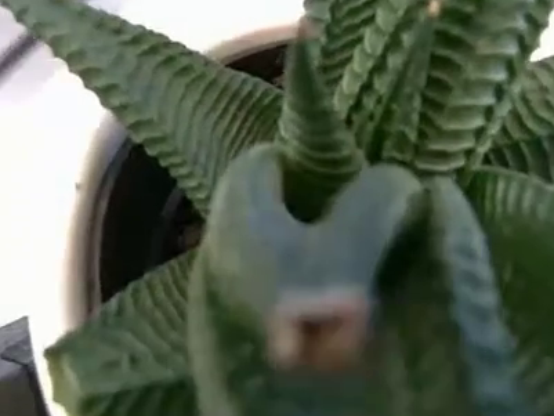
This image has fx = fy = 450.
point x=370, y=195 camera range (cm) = 6
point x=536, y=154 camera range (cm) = 9
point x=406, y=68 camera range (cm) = 8
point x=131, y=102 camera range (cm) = 9
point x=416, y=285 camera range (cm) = 6
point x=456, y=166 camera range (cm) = 8
